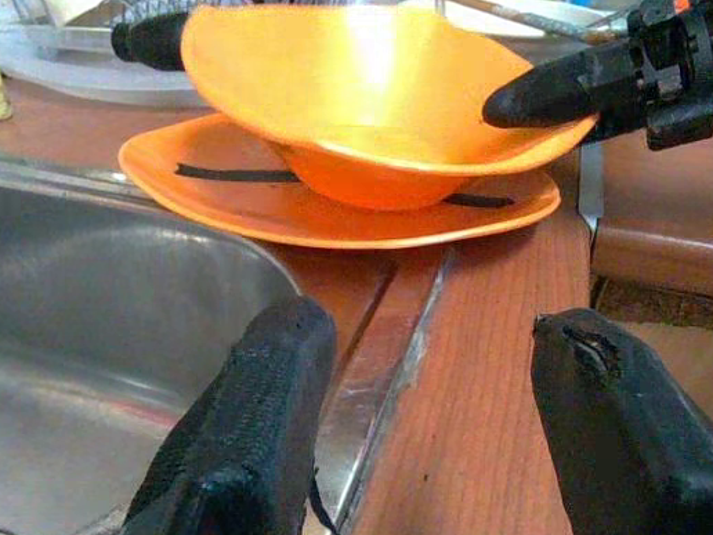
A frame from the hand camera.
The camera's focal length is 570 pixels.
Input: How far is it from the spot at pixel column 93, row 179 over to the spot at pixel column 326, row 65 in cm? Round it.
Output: roughly 15 centimeters
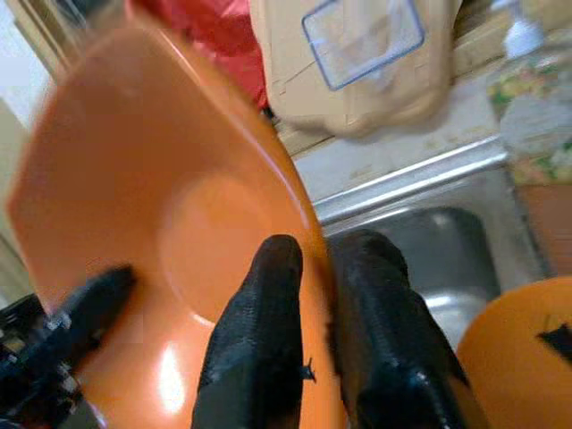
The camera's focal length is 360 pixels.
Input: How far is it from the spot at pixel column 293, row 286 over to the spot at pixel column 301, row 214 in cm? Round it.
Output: roughly 3 centimeters
